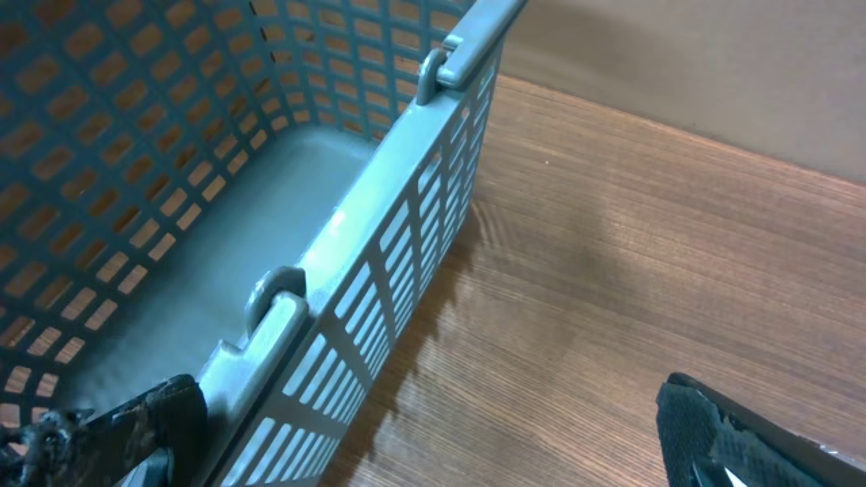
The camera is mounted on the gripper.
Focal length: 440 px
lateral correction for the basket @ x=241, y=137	left
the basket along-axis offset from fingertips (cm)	37.6
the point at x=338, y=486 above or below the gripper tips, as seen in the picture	below
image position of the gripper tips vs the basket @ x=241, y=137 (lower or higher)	lower
